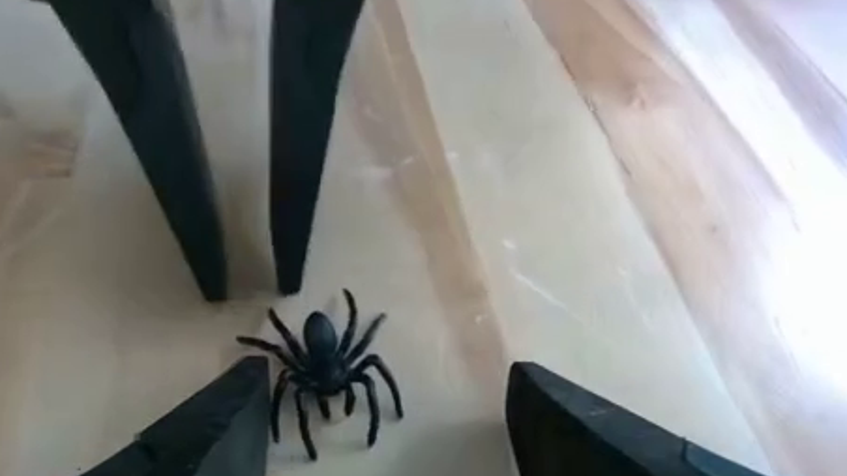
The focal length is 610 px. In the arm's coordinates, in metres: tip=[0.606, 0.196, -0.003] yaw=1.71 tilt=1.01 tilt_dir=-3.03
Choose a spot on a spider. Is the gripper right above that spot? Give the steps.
Spider: at (321, 366)
Spot straight below the gripper: (407, 402)
Error right in the image ≈ -0.016 m
Error up in the image ≈ 0.002 m
Image right, in the arm's axes = (cos(yaw), sin(yaw)) = (cos(1.71), sin(1.71)) = (-0.139, 0.990)
Image up, in the arm's axes = (-sin(yaw), cos(yaw)) = (-0.990, -0.139)
Move = error right × image right + error up × image up = -0.016 × (-0.139, 0.990) + 0.002 × (-0.990, -0.139) = (0.000, -0.016) m
Target = tip + move = (0.606, 0.196) + (0.000, -0.016) = (0.606, 0.180) m
Length of the move = √(0.000² + (-0.016)²) = 0.016 m
Lined up (within 0.02 m)? 0.016 < 0.02, so yes
